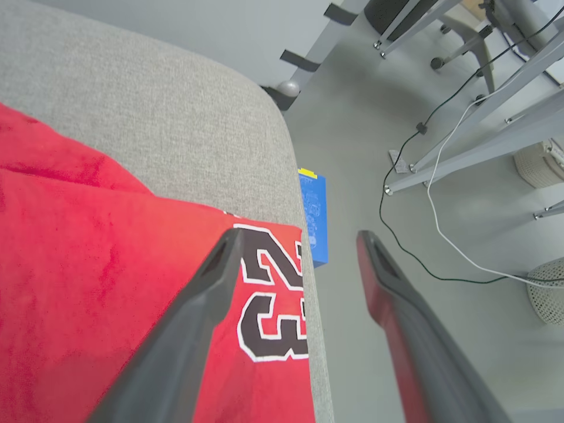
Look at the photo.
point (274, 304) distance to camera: 9.5 in.
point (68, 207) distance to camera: 7.4 in.
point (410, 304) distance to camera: 2.9 in.
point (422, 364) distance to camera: 2.4 in.
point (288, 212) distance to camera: 11.8 in.
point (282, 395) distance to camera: 8.5 in.
